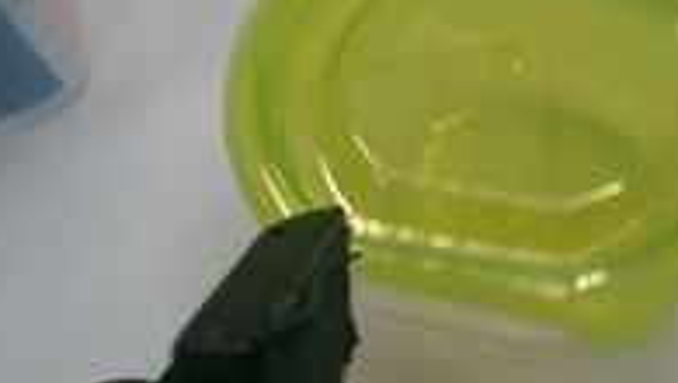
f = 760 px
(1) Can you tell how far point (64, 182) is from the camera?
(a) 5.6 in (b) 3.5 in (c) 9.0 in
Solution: (c) 9.0 in
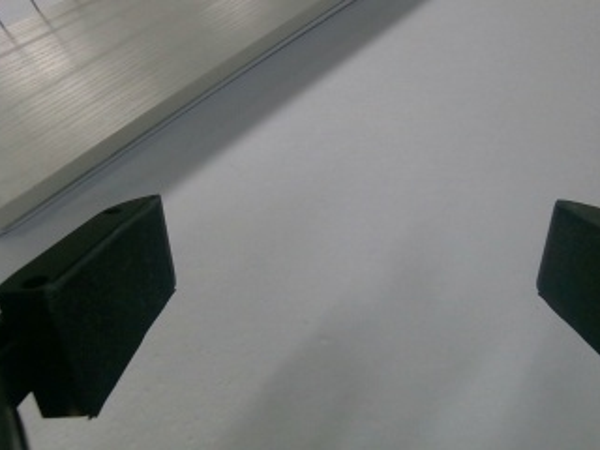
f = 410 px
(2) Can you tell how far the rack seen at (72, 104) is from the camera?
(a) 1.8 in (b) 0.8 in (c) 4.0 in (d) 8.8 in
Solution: (d) 8.8 in
